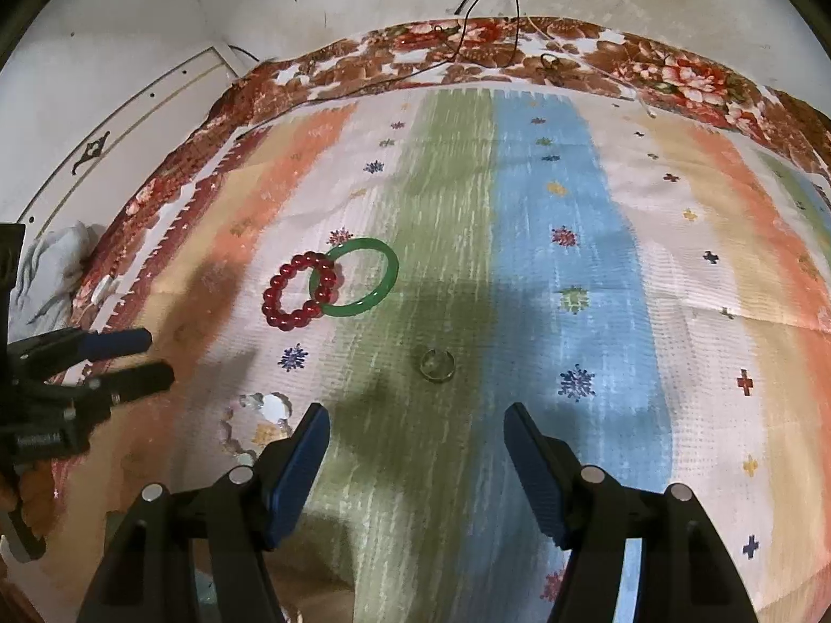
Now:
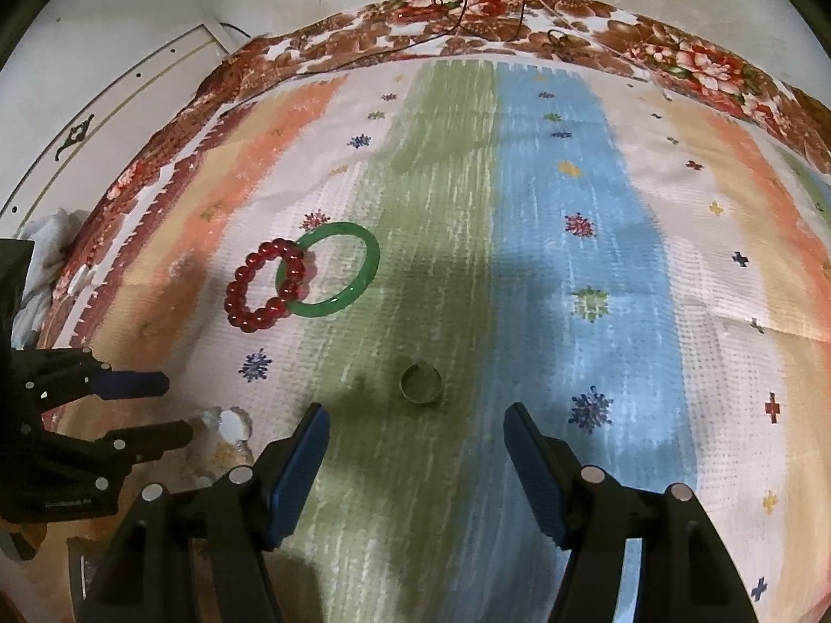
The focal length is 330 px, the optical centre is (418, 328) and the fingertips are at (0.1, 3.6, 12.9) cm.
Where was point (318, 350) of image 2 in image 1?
[350, 343]
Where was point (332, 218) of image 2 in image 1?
[355, 235]
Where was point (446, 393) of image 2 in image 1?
[457, 372]
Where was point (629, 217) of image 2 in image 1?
[608, 227]
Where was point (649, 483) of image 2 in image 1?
[630, 443]
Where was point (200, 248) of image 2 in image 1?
[233, 260]
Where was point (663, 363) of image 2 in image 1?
[636, 345]
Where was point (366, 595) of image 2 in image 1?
[393, 546]
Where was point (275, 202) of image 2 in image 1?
[301, 221]
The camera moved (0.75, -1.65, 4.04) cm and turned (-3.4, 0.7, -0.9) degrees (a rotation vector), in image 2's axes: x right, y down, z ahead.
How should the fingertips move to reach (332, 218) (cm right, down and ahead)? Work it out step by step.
Same point in image 1: (355, 235)
Lens distortion: too large to triangulate
Depth by eye ≈ 23.2 cm
Right of the camera ≈ -6.4 cm
Down from the camera ≈ -8.3 cm
From the fingertips = (right, down, depth) − fingertips = (-6.4, -8.3, 23.2) − (0.1, 3.6, 12.9) = (-6.5, -11.9, 10.3) cm
Between the fingers? no
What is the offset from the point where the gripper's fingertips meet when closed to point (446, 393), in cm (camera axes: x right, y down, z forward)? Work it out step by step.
Same point in image 1: (457, 372)
Lens distortion: small
Corrected for the turn = (457, 372) rotated by (3.4, -0.7, 0.9) degrees = (452, 353)
Shift in y = 353 − 393 = -40 px
Pixels from centre = 353 − 328 = 25 px
Depth = (focal length × move down − pixels from centre × move ahead) ÷ shift = (330 × (-1.65) − 25 × 4.04) ÷ (-40) = (-544.5 − 101) ÷ (-40) = -645.5 ÷ (-40) = 16.1 cm
Right of the camera = (x − centre x) × depth ÷ focal length = (446 − 418) × 16.1 ÷ 330 = 1.4 cm
Down from the camera = (y − centre y) × depth ÷ focal length = (393 − 328) × 16.1 ÷ 330 = 3.2 cm
From the fingertips = (right, down, depth) − fingertips = (1.4, 3.2, 16.1) − (0.1, 3.6, 12.9) = (1.3, -0.4, 3.2) cm
Between the fingers? no
